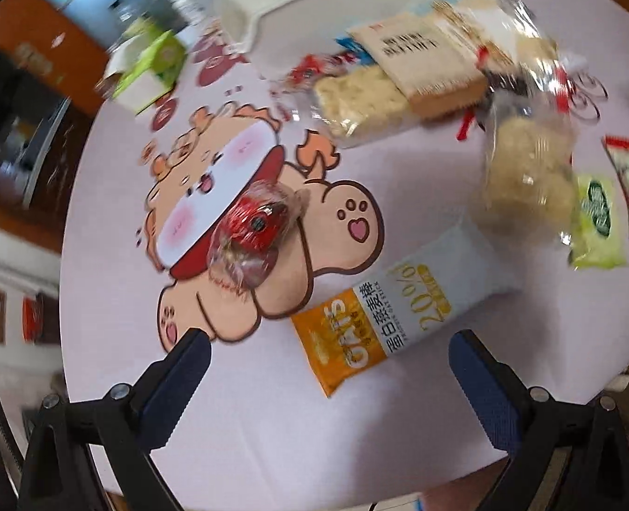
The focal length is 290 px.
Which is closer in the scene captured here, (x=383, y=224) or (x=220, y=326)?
(x=383, y=224)

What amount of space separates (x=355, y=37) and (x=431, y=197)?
149 millimetres

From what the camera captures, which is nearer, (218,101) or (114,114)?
(218,101)

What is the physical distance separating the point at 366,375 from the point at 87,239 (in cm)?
42.8

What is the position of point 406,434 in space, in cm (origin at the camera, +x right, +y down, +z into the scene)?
(5.2, 10.5, 13.8)

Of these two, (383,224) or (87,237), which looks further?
(87,237)

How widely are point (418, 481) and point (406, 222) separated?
166 millimetres

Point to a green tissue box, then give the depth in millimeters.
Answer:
(151, 70), 314 millimeters

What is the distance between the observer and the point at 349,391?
158 mm

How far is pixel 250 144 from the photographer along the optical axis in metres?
0.24

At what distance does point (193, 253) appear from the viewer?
233 mm

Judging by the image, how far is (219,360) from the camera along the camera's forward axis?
0.20m

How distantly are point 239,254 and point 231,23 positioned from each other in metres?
0.23

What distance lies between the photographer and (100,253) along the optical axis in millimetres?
307

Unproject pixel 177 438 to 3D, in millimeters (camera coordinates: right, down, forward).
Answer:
(-121, 159, 192)

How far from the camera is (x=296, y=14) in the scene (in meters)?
0.18

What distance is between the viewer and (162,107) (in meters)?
0.35

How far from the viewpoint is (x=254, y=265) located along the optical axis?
19.2 centimetres
